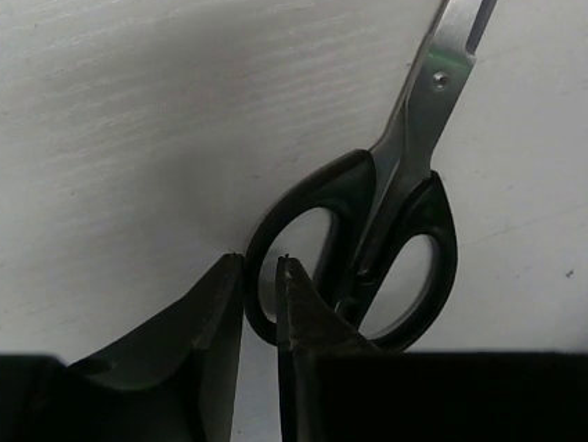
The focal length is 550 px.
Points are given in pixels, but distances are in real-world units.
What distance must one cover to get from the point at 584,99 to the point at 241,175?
10.1cm

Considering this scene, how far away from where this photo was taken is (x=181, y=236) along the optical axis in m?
0.149

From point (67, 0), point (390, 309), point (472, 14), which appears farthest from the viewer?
point (390, 309)

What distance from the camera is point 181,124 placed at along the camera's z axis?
0.136 metres

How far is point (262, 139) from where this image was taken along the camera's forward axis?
14.2 cm

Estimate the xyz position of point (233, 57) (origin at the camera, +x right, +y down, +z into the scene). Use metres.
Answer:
(-0.015, -0.040, 0.132)

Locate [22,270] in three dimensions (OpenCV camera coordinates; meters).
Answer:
(-0.073, 0.013, 0.144)

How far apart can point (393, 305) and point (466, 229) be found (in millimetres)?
33

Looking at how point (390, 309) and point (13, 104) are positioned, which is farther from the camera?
point (390, 309)

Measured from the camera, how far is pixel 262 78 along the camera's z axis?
13.5cm

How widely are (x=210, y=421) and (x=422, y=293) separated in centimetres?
10.0

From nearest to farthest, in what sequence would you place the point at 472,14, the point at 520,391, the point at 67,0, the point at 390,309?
the point at 520,391 < the point at 67,0 < the point at 472,14 < the point at 390,309

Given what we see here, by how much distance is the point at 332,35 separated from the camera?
0.134m

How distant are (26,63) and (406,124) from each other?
9.6cm

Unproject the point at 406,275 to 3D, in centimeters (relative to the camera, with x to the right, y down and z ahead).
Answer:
(3.5, 1.7, 17.1)

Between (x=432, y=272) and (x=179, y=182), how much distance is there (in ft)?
0.276

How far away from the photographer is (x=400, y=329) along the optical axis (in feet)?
0.588

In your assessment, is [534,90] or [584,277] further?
[584,277]

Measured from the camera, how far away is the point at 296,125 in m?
0.142

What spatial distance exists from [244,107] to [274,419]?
109 mm

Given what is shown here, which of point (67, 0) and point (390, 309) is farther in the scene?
point (390, 309)

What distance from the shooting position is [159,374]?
70 mm

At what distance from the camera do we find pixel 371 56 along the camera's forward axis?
0.139m
